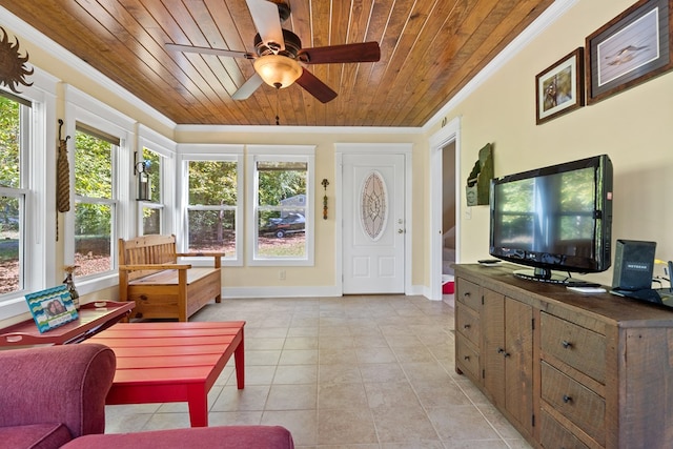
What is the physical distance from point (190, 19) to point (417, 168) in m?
3.41

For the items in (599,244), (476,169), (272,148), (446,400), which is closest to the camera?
(599,244)

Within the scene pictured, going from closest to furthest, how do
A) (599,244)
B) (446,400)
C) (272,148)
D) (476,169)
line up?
1. (599,244)
2. (446,400)
3. (476,169)
4. (272,148)

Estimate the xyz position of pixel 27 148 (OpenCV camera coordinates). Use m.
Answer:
(-2.28, -0.56, 2.35)

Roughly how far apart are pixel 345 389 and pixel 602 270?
1.59 m

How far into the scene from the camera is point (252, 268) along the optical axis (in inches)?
182

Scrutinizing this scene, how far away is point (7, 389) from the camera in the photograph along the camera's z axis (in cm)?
102

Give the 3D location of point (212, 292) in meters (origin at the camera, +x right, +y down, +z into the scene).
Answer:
(-1.58, 0.87, 4.08)

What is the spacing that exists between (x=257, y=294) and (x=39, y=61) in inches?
131

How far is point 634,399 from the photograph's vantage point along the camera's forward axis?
104cm

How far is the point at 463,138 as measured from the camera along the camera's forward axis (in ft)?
10.9

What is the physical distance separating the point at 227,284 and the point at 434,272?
2.94 m

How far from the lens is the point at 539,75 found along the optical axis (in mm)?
2148

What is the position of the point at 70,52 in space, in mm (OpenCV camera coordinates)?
(-2125, -1380, 2553)

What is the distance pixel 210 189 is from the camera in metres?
4.61

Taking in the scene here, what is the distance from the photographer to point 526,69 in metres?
2.32

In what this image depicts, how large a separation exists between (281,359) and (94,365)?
1636 mm

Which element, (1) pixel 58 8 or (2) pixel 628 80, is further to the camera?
(1) pixel 58 8

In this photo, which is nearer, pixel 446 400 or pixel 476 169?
pixel 446 400

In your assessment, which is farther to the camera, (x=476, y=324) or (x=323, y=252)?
(x=323, y=252)

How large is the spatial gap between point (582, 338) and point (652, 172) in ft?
2.87

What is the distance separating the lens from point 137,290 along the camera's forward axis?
3.20 metres

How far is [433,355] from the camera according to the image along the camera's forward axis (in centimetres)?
262
